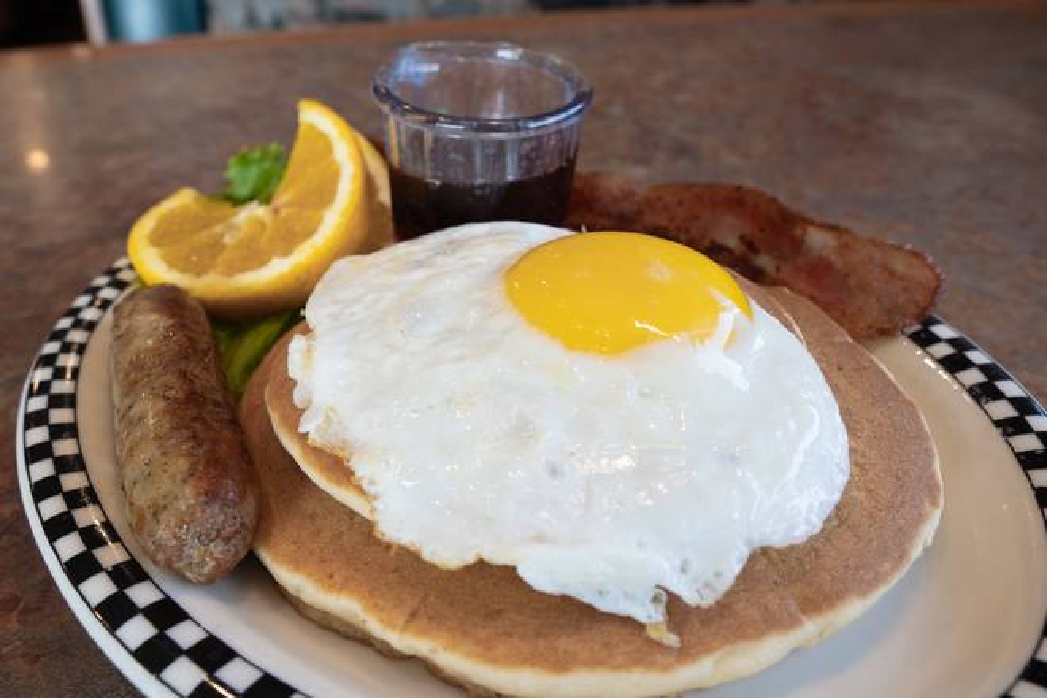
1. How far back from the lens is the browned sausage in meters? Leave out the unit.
0.254
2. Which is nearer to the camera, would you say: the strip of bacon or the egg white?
egg white
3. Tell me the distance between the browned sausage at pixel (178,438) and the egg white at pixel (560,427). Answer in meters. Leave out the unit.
0.077
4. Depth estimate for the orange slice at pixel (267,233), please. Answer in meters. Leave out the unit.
0.338
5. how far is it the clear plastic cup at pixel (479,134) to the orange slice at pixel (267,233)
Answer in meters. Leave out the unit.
0.063
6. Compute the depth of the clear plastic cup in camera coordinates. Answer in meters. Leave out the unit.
0.330
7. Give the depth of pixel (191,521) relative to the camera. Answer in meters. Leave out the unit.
0.242
